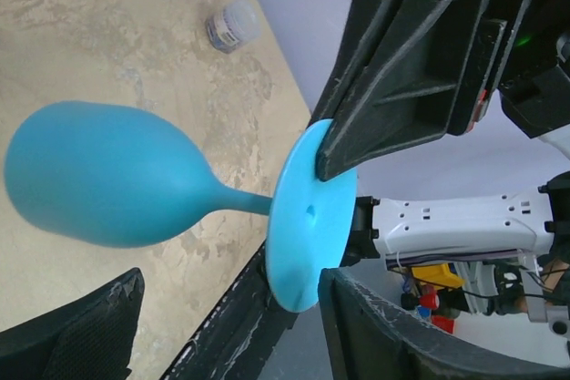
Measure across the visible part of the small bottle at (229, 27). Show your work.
Actual span ≈ 7.7 cm
Edges: (210, 39), (256, 13)
Span in pixels = sqrt((256 - 210)^2 + (39 - 13)^2) = 53 px
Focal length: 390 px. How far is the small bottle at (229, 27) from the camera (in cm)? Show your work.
Depth = focal length * actual span / span in pixels = 390 * 7.7 / 53 = 56.7 cm
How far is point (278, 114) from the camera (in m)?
0.671
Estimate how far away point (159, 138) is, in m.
0.183
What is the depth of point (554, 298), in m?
0.726
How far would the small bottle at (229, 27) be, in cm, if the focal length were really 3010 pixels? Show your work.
Depth = focal length * actual span / span in pixels = 3010 * 7.7 / 53 = 437.3 cm
